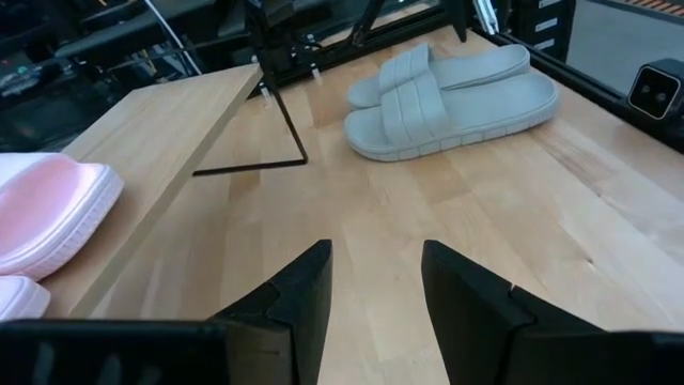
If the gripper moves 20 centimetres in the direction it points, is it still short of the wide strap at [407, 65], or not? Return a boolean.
true
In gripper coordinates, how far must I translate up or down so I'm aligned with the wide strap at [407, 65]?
up by 2.5 inches
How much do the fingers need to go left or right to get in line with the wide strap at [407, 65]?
right by 2.9 inches
